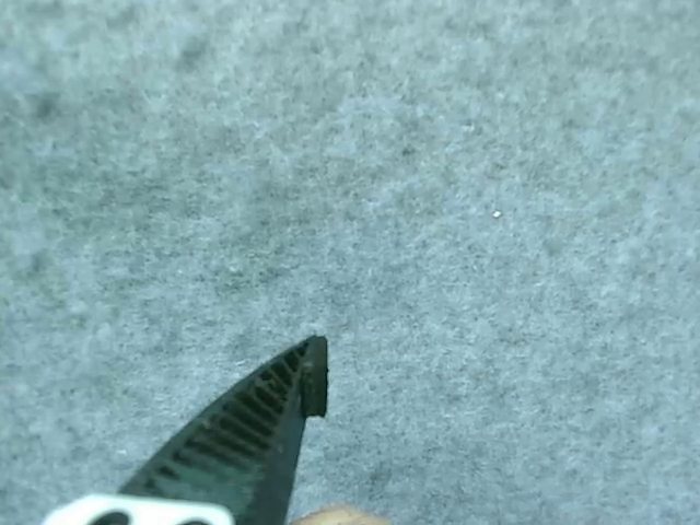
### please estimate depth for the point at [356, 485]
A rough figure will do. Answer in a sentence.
The point at [356, 485] is at a depth of 17cm.

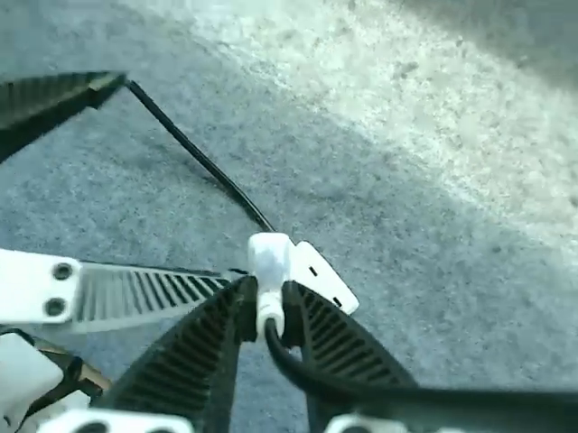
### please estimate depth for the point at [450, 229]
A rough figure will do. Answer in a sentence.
The point at [450, 229] is at a depth of 24cm.

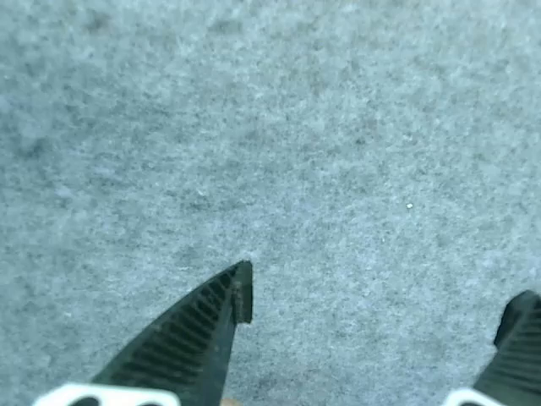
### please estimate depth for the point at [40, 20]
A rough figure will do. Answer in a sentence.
The point at [40, 20] is at a depth of 13cm.

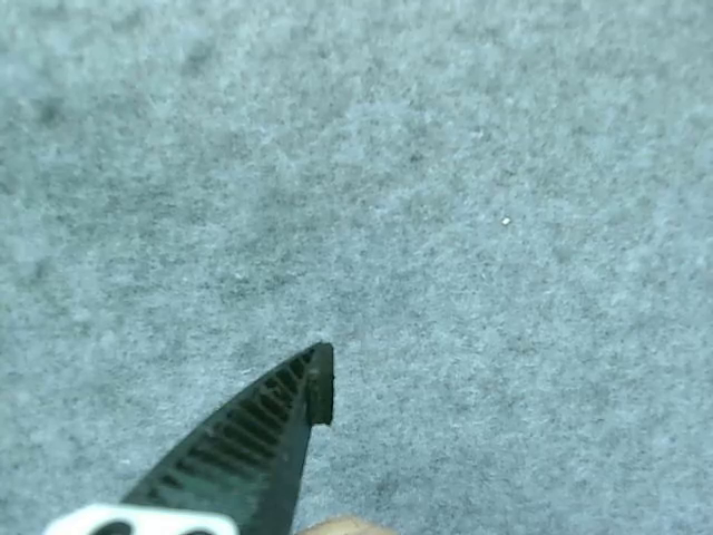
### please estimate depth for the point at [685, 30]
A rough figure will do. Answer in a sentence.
The point at [685, 30] is at a depth of 15cm.

